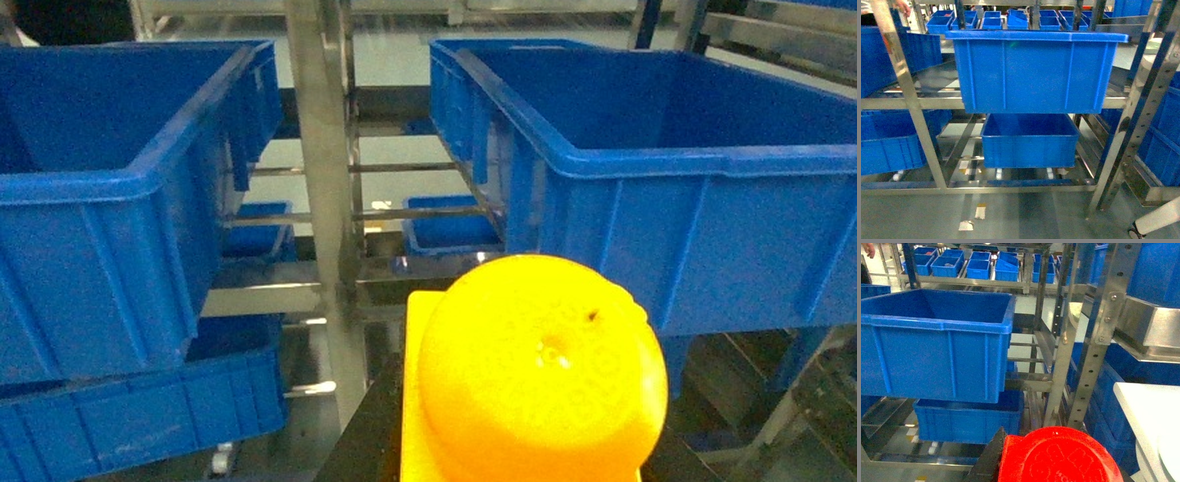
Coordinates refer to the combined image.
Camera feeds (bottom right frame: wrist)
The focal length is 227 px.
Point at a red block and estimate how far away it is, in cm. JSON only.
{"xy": [1059, 474], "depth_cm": 6.3}
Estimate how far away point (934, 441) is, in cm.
93.4
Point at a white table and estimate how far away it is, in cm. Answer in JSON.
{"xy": [1158, 413], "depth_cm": 44.3}
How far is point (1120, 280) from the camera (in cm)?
48.4
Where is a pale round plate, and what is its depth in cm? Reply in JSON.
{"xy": [1178, 457], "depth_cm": 35.3}
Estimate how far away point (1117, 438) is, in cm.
65.5
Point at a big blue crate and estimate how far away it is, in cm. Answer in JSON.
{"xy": [929, 342], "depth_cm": 40.2}
